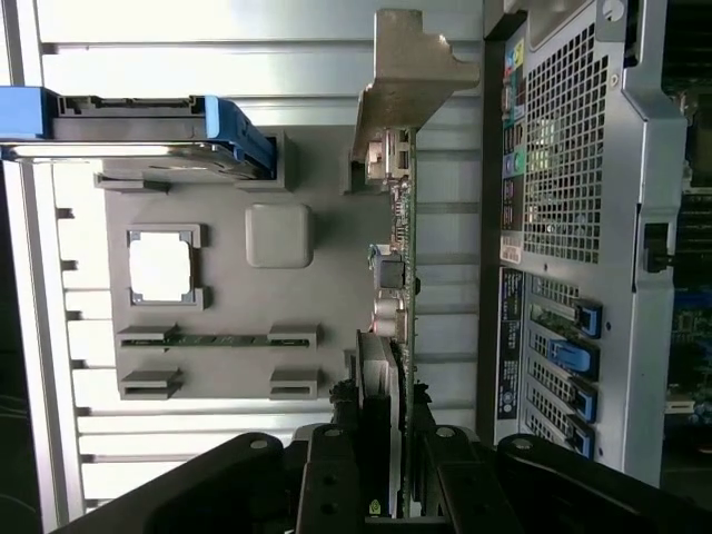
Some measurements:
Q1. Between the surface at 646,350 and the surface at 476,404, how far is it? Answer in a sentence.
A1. The distance from the surface at 476,404 to the surface at 646,350 is 189 mm.

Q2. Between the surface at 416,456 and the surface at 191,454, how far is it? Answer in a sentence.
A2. The distance from the surface at 191,454 to the surface at 416,456 is 301 mm.

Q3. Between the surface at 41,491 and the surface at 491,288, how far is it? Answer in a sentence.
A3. The distance from the surface at 491,288 to the surface at 41,491 is 402 mm.

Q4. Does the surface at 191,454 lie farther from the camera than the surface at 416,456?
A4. yes

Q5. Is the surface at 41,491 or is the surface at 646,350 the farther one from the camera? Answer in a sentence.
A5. Comparing the surface at 646,350 and the surface at 41,491, the more distant object is the surface at 41,491.

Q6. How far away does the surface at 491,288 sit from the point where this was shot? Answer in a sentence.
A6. From the lens, the surface at 491,288 is about 331 mm away.

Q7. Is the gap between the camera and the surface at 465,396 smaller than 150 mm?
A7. no

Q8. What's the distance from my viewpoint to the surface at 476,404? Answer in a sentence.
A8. By my estimate, the surface at 476,404 is 351 mm from the camera.

